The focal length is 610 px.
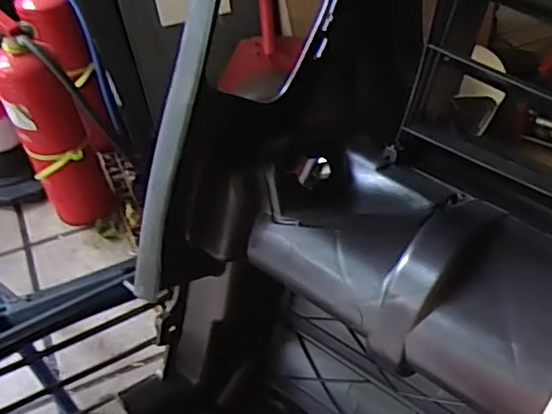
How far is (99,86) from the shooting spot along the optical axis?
5.067 ft

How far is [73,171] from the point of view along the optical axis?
1450mm

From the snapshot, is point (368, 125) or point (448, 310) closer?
point (448, 310)

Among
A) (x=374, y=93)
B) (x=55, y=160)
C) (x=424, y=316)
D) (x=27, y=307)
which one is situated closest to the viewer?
(x=424, y=316)

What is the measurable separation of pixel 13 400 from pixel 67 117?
649 mm

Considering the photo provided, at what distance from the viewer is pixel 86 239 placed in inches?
59.47

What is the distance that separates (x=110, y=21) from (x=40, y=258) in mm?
593

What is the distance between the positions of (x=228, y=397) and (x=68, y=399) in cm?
73.6

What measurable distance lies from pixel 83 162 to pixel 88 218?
13.5cm

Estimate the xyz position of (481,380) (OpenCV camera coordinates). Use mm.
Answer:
(104, 88, 296)

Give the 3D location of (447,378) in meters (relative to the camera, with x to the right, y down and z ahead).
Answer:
(0.089, 0.090, 0.306)

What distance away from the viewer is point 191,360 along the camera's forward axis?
47.2 cm

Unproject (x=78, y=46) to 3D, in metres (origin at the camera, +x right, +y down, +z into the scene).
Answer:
(-0.452, -0.375, 1.553)

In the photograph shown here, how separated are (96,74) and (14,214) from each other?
0.39 m

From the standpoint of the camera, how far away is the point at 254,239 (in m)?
0.36

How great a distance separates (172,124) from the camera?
1.047ft

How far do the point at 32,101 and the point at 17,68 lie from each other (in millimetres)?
67

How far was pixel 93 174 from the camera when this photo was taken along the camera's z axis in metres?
1.50

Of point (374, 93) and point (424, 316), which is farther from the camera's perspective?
point (374, 93)

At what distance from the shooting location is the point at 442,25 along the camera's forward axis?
14.29 inches

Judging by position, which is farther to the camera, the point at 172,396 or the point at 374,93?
the point at 172,396

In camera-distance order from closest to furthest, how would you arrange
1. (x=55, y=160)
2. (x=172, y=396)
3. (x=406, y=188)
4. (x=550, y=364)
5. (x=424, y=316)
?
(x=550, y=364)
(x=424, y=316)
(x=406, y=188)
(x=172, y=396)
(x=55, y=160)

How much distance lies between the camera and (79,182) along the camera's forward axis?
4.819 ft
